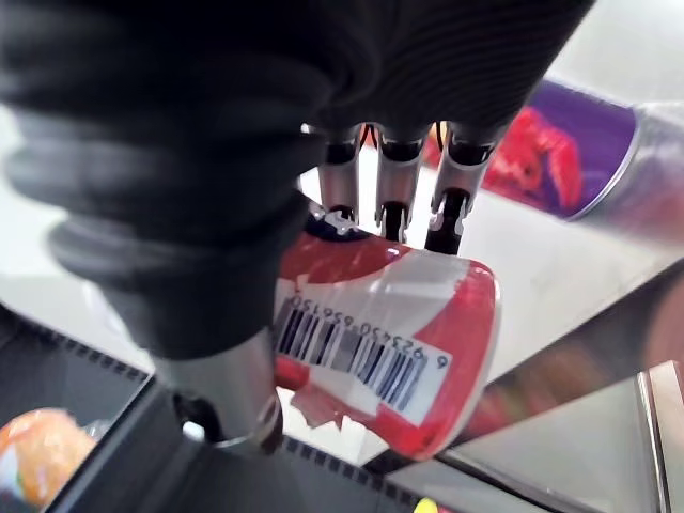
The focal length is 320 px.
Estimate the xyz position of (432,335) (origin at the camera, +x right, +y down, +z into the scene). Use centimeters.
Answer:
(2.8, 1.8, 9.0)

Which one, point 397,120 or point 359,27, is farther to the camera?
point 397,120

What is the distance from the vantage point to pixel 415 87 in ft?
0.242

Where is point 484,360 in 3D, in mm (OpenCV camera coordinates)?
(41, 25, 89)

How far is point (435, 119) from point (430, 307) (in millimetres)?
51

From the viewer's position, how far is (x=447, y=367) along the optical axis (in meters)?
0.088

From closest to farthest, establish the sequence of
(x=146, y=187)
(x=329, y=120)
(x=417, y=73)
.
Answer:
1. (x=146, y=187)
2. (x=417, y=73)
3. (x=329, y=120)

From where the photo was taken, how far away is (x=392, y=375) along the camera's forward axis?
9.1cm

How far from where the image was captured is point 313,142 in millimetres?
59

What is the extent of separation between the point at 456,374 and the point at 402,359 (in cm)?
1.5

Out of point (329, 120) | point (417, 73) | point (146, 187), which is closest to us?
point (146, 187)

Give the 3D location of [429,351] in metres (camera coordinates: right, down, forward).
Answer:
(0.026, 0.023, 0.089)

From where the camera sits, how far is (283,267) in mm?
102

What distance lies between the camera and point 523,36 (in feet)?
0.202

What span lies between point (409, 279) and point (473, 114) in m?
0.047

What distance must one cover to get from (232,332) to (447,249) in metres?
0.114

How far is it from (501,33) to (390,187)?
0.089 metres

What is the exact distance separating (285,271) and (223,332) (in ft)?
0.137

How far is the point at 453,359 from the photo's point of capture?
0.288 ft

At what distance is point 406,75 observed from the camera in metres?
0.070

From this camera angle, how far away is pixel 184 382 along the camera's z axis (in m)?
0.066

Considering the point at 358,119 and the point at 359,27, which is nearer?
the point at 359,27

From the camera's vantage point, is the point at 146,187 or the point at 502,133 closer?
the point at 146,187
